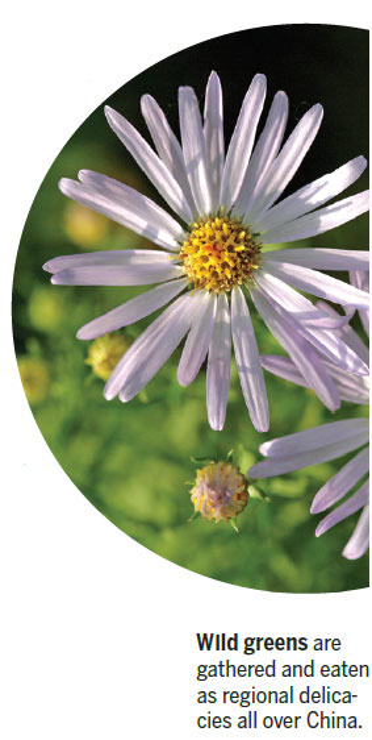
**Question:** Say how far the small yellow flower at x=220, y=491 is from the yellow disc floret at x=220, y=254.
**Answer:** about 2.6 cm

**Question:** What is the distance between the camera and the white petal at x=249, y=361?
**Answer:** about 14.6 cm

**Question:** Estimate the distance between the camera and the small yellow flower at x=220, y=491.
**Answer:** about 14.7 cm

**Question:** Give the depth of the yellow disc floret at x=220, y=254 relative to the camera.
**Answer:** about 14.6 cm

